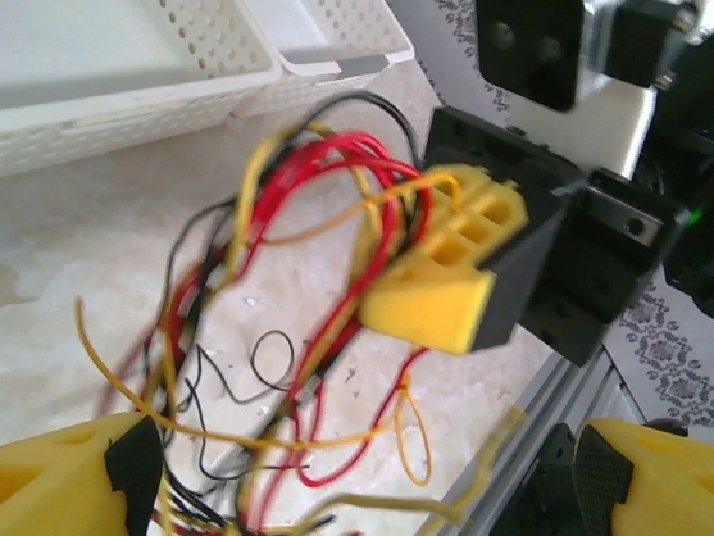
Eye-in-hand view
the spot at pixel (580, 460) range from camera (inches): 3.7
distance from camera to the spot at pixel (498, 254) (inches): 5.9
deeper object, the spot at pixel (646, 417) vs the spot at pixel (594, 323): spot at pixel (646, 417)
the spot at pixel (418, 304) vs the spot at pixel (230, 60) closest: spot at pixel (418, 304)
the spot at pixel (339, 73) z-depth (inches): 16.6
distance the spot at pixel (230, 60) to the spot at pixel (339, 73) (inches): 3.6
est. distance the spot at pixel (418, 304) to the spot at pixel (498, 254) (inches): 1.1
